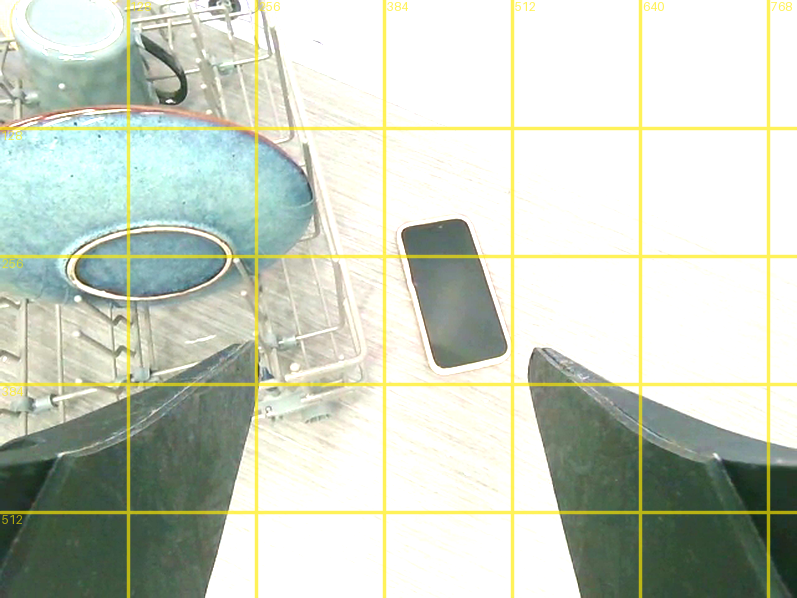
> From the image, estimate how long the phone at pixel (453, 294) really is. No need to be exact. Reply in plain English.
Probably 0.15 m.
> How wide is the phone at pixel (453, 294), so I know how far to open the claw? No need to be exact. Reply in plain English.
Around 0.08 m, I'd say.
